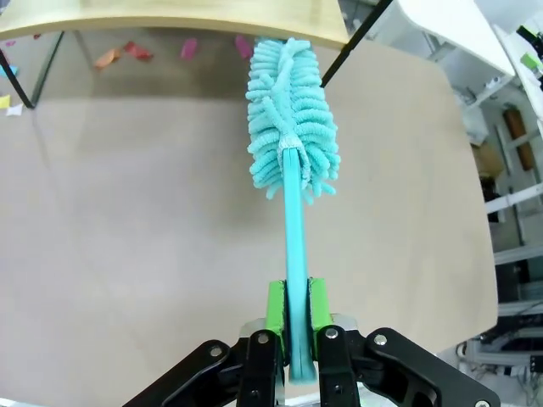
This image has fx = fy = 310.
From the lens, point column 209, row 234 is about 37cm away.
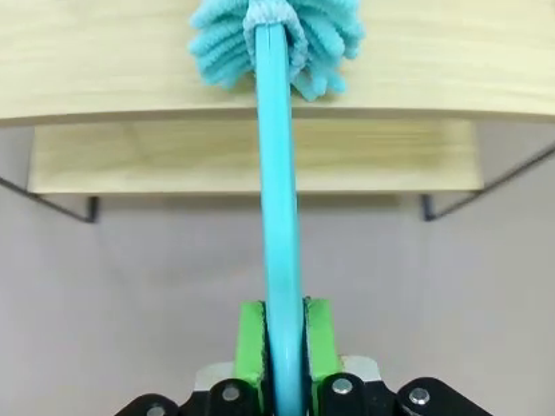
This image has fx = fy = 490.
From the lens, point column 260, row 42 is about 15cm away.
